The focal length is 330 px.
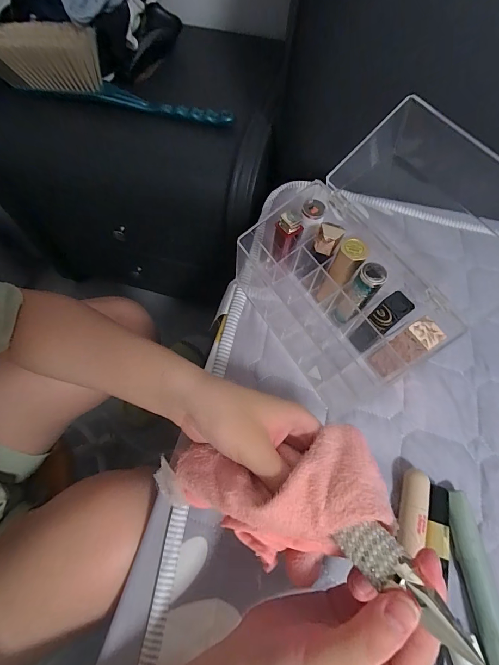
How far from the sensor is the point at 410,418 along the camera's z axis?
0.319 m

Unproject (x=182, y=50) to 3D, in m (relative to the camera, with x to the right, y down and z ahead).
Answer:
(-0.120, -0.506, 0.544)

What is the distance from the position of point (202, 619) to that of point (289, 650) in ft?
0.364

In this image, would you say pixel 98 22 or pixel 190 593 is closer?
pixel 190 593

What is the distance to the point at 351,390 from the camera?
32.9 cm

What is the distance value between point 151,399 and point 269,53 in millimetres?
728

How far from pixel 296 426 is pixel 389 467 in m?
0.132

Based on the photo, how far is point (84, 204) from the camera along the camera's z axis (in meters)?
0.605

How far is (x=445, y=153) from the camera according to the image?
0.409 metres

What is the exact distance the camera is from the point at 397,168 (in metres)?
0.437

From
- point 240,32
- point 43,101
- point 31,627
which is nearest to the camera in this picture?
point 31,627

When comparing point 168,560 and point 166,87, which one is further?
point 166,87

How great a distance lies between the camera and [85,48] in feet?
1.364

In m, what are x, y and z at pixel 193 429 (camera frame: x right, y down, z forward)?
(-0.039, 0.066, 0.238)

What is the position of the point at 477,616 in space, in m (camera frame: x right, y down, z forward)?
(0.164, 0.202, 0.269)

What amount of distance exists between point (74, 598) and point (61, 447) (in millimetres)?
307

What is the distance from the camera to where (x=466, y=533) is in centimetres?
28.3

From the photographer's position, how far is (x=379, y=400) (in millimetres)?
325

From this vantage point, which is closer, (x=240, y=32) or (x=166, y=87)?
(x=166, y=87)

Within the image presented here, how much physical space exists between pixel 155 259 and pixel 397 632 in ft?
2.168

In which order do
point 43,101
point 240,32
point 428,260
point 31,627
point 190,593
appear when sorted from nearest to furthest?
point 190,593 < point 31,627 < point 428,260 < point 43,101 < point 240,32

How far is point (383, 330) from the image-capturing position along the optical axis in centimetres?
29.8

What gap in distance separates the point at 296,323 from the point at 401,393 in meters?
0.118
